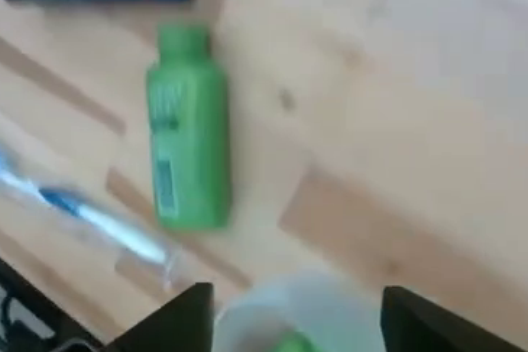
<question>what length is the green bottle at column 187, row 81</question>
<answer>0.094 m.</answer>
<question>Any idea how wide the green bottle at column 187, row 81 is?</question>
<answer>0.037 m.</answer>
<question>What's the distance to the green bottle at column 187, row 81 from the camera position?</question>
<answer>0.215 m.</answer>
